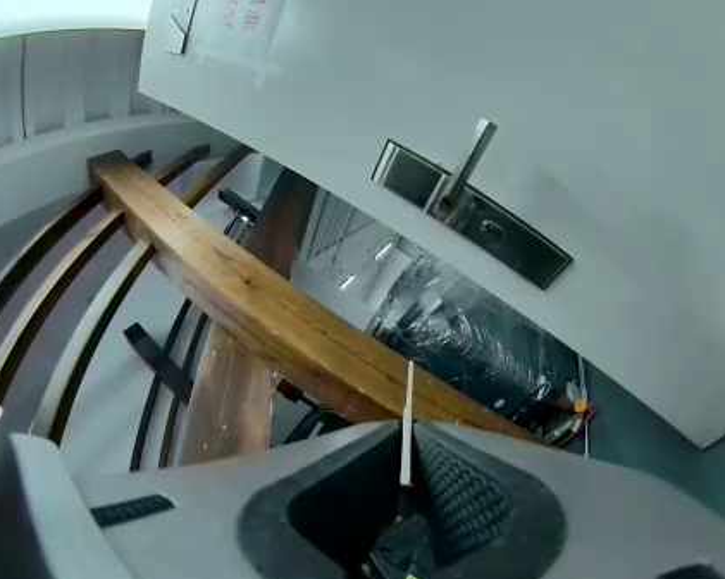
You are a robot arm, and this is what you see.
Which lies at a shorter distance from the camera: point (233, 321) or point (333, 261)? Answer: point (233, 321)
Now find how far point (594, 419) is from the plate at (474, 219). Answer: approximately 117.7 centimetres
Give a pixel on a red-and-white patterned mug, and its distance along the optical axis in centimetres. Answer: not in this picture
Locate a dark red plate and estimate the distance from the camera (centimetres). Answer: not in view
